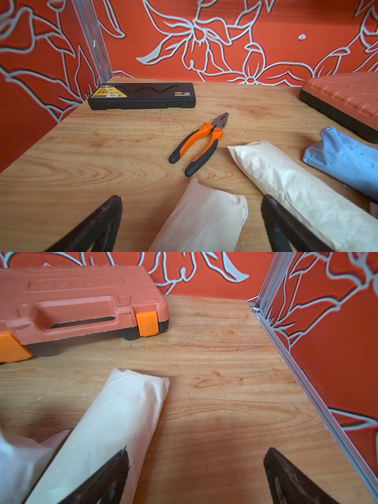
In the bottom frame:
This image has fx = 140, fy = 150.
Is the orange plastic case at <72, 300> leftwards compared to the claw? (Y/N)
Y.

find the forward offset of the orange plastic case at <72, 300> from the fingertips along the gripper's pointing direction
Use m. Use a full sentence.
For the fingertips to be even with the orange plastic case at <72, 300>, the arm must advance 0.178 metres.

